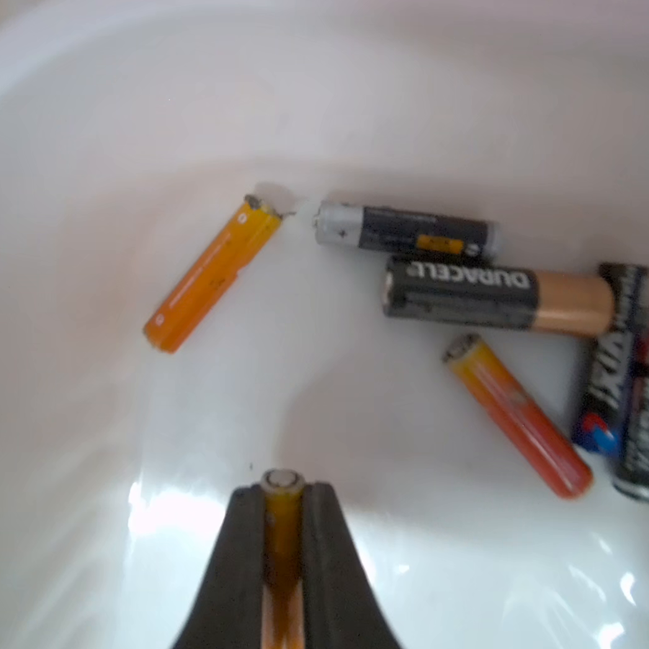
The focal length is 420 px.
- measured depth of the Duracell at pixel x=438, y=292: 0.09 metres
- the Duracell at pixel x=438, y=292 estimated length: 0.05 metres
